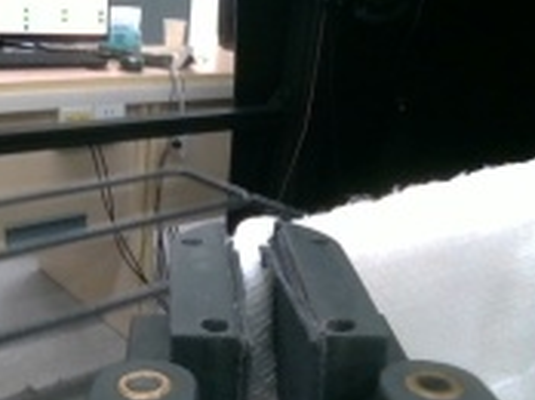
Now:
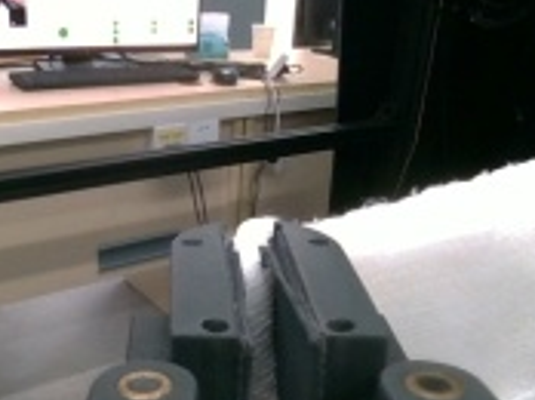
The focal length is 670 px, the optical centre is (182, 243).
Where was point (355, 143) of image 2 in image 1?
[252, 125]
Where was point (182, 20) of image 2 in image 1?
[93, 10]
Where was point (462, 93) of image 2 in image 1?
[349, 83]
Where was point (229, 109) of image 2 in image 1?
[134, 95]
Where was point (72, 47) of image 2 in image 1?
out of view
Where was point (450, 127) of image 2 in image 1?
[338, 114]
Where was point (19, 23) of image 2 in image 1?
out of view
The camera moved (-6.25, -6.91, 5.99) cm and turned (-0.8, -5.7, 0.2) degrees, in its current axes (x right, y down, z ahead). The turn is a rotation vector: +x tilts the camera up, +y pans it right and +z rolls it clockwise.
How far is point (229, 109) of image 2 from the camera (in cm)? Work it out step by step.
Same point in image 1: (134, 95)
Lens distortion: small
Without the rotation = (134, 95) rotated by (0.8, 5.7, -0.2) degrees = (200, 86)
Disparity in x = 200 - 229 = -29 px
Pixels from centre = 200 - 182 = 18 px
Depth = (focal length × move right - pixels from centre × move ahead) / disparity = (670 × (-6.25) - 18 × 5.99) / (-29) = (-4187.5 - 107.82) / (-29) = -4295.32 / (-29) = 148.1 cm
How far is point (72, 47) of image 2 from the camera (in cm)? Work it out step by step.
Same point in image 1: out of view, so can't triangulate
Depth ≈ 162.1 cm
